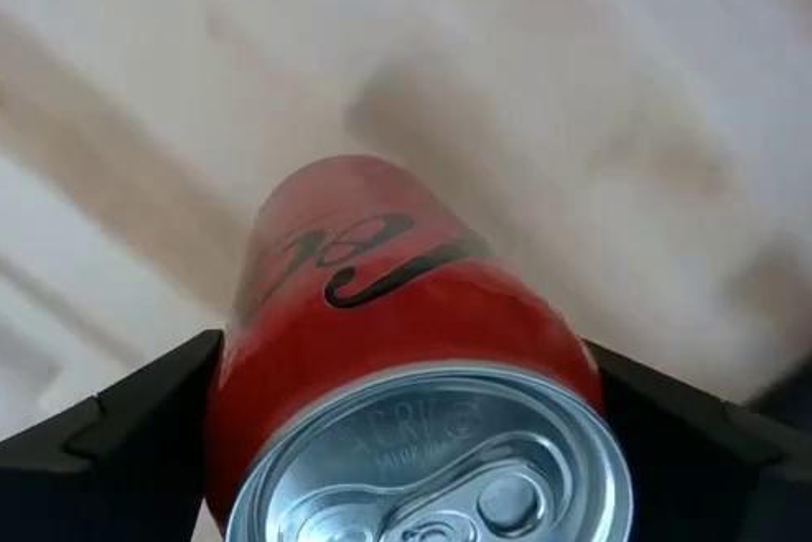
distance from fingertips to the red aluminium cola can at x=414, y=411 ... 4.2 centimetres
